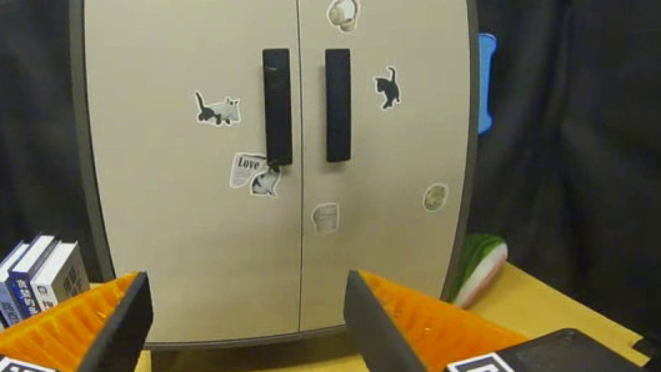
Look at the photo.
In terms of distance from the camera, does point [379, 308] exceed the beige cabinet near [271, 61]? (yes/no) No
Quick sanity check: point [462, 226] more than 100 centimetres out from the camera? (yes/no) No
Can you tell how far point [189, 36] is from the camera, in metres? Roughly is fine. 0.38
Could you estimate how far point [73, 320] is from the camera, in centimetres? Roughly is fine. 10
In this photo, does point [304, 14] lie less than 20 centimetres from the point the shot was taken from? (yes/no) No
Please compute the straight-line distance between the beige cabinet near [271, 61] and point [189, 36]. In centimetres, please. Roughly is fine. 10
